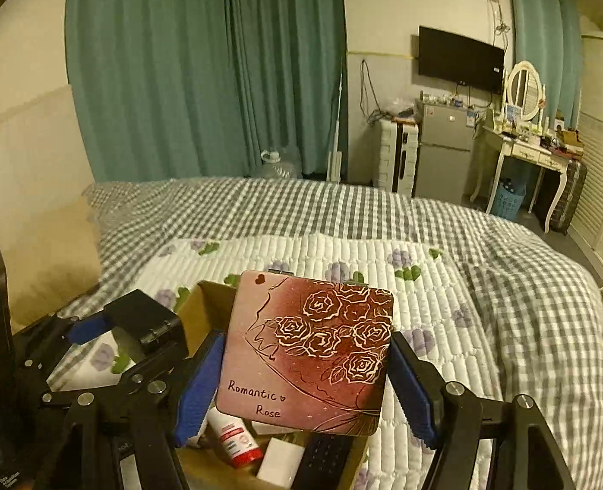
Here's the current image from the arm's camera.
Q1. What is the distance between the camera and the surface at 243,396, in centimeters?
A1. Approx. 9.2 cm

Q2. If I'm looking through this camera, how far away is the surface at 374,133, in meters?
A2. Approx. 1.808 m

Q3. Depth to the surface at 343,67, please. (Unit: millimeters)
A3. Approx. 1774 mm

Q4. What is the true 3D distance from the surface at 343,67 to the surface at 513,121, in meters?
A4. Approx. 1.416 m

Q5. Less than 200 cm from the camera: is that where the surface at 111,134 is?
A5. Yes

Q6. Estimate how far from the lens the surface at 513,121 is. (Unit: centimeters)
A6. Approx. 140.8 cm

